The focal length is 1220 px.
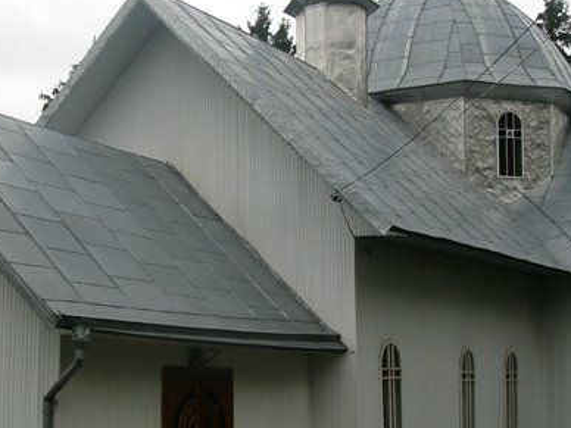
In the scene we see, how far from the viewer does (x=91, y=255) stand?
11.7 metres

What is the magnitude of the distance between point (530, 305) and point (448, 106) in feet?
12.0

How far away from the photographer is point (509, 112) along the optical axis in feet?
69.6

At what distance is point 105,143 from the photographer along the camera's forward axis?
667 inches

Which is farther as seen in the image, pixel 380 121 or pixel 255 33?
pixel 255 33

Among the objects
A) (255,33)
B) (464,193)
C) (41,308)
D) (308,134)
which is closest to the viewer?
(41,308)

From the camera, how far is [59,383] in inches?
411

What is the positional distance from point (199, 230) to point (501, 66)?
8.66 m

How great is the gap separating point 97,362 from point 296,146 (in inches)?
172

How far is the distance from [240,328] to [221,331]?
40cm

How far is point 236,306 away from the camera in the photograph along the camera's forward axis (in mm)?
13168

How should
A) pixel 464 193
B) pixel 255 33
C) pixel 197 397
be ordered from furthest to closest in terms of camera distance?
pixel 255 33, pixel 464 193, pixel 197 397

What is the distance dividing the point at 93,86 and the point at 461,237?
17.8ft

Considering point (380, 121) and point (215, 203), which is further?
point (380, 121)

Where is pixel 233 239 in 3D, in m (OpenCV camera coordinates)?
(-0.65, 0.31, 15.20)

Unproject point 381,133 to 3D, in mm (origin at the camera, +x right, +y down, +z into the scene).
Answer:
(1458, -1228, 18643)

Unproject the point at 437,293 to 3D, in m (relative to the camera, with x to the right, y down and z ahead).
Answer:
(2.04, 1.07, 16.57)

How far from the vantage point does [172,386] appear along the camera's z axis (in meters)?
12.4

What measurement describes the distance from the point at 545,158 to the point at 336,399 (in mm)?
8397

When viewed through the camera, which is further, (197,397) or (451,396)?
(451,396)

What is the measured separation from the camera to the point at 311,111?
16.7 meters

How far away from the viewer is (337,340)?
14388mm

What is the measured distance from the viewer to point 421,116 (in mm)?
21043
